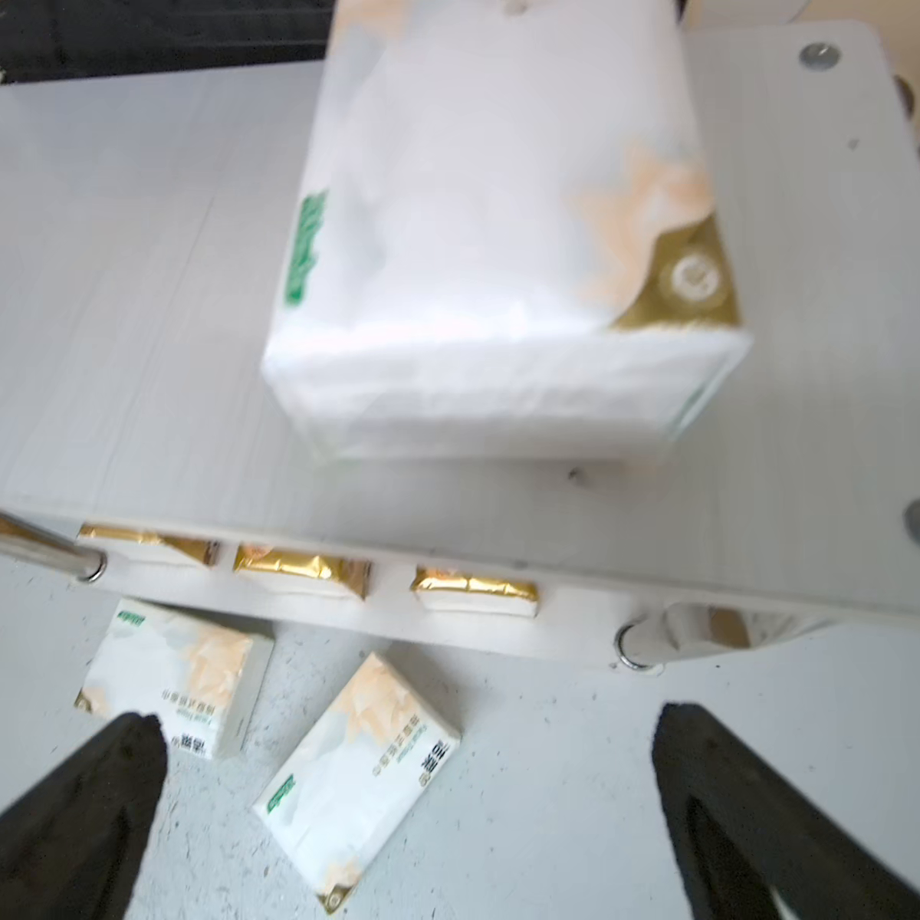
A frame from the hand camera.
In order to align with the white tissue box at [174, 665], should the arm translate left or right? Looks like left.
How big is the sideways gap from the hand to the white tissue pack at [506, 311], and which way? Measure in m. That's 0.018 m to the right.
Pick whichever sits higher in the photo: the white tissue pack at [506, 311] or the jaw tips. The white tissue pack at [506, 311] is higher in the photo.
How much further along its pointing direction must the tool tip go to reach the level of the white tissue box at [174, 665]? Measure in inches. 9.6 in ahead.
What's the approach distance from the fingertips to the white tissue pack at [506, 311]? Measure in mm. Estimated 29 mm.
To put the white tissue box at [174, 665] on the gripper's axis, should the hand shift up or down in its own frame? It's down.
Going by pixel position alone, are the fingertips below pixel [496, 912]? No.
